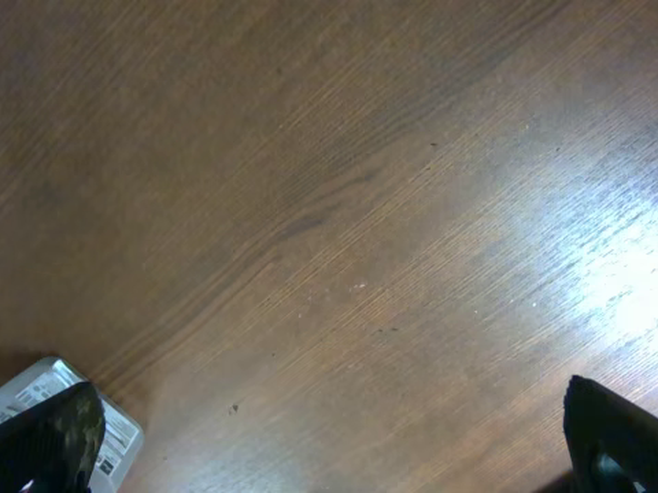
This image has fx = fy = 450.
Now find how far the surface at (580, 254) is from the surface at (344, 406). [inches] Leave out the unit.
8.8

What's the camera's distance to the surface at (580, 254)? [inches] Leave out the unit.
13.4

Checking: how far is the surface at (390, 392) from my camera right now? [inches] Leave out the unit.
14.7

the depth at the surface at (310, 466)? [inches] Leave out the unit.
15.5

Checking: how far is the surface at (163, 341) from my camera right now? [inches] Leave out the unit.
14.4

